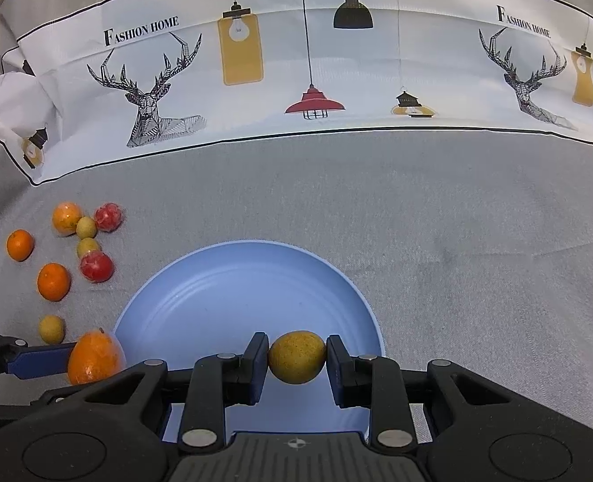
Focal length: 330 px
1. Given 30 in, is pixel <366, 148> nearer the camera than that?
yep
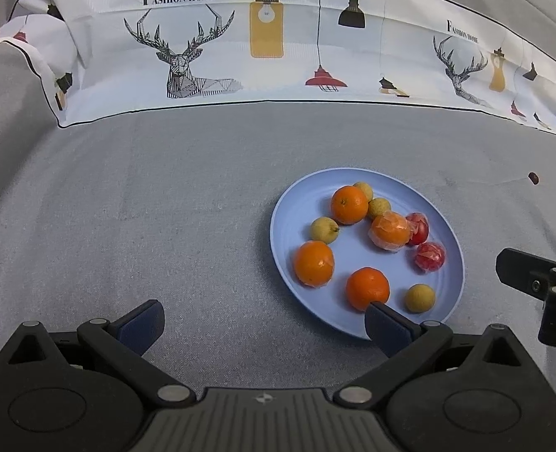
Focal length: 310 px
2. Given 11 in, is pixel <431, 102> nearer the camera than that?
nope
